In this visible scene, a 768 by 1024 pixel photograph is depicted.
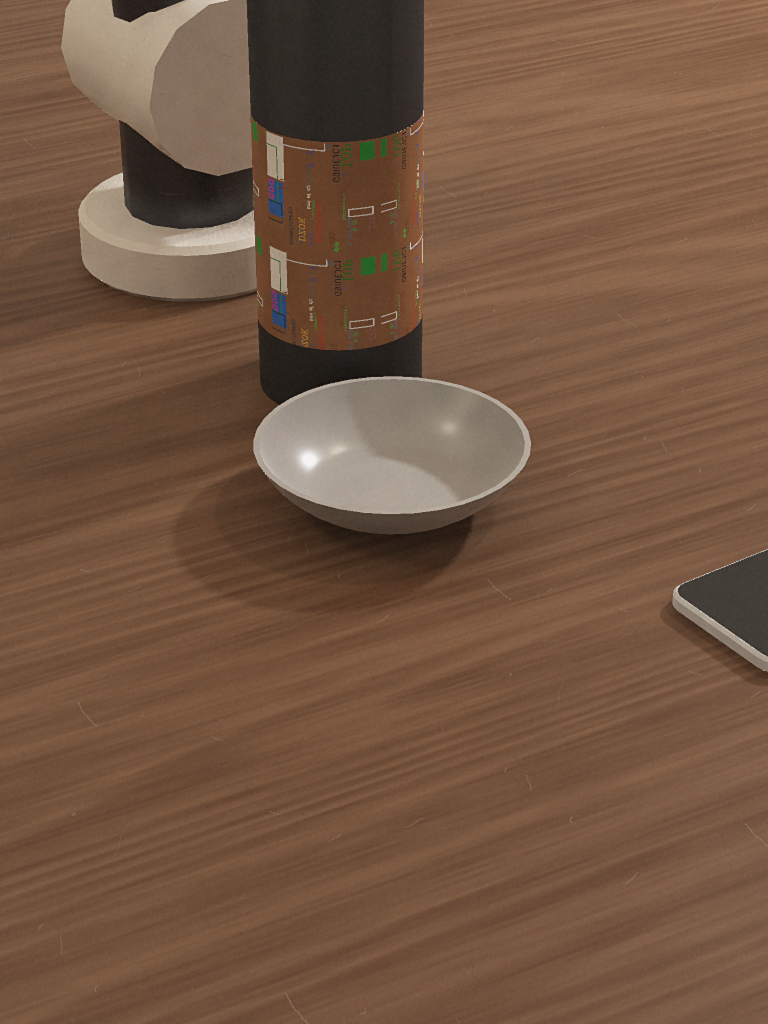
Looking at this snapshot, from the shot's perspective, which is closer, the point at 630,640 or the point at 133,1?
the point at 630,640

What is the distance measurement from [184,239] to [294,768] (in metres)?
0.456

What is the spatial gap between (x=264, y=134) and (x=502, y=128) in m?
0.435

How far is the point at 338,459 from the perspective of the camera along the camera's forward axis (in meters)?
1.169

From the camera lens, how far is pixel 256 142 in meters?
1.165

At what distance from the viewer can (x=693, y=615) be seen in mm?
1049

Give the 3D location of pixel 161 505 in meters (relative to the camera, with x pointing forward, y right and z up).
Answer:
(1.142, -0.110, 0.003)

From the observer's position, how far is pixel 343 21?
1105 mm

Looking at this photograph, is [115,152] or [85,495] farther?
[115,152]

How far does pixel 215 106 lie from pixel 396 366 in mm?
193

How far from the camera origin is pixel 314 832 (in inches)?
36.44

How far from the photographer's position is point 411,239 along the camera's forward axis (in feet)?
3.895

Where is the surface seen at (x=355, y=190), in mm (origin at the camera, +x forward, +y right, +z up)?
(1151, -14, 160)

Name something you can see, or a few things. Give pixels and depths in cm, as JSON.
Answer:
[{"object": "bowl", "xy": [392, 452], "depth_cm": 117.7}]

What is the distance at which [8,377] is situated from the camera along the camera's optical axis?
1257 mm

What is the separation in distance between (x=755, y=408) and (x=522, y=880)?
0.406m

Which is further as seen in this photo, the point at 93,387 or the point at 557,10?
the point at 557,10

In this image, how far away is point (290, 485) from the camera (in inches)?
44.57
